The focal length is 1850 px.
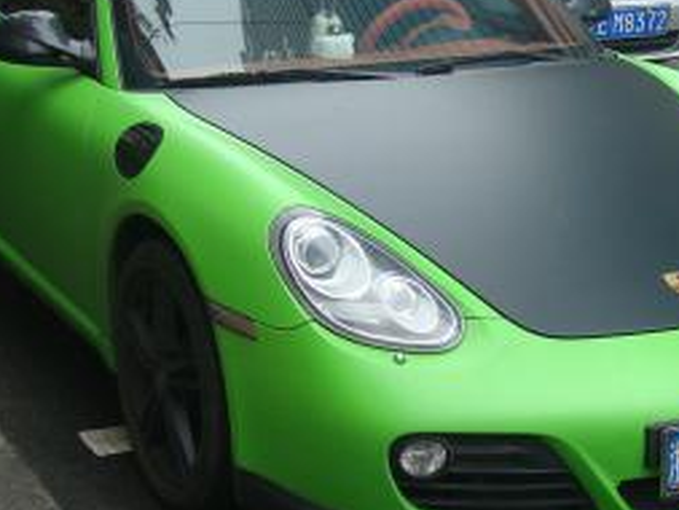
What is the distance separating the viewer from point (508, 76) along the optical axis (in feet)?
16.2

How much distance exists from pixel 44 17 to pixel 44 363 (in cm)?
109

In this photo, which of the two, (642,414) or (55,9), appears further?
(55,9)

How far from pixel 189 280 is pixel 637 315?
3.31 ft

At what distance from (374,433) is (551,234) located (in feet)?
2.28

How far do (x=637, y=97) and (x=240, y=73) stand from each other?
1.05 m

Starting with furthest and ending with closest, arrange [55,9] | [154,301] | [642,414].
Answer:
1. [55,9]
2. [154,301]
3. [642,414]

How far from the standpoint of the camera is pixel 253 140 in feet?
14.4

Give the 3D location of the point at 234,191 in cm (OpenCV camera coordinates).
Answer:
(-23, -14, 417)

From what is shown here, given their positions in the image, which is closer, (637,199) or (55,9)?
(637,199)

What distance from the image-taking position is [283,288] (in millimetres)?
3907

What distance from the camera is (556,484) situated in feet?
12.4

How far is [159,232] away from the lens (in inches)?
173

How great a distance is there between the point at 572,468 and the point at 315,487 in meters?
0.54

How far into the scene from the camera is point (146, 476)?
453cm

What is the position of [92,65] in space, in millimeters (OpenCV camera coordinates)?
(-655, -502, 4929)

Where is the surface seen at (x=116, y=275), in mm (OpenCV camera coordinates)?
(-550, 49, 4591)

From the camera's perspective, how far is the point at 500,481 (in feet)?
12.4

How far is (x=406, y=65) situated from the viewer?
16.3 feet

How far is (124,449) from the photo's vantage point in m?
4.90

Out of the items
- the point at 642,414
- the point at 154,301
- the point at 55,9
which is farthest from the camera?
the point at 55,9

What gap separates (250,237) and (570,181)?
81 cm

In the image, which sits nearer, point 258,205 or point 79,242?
point 258,205
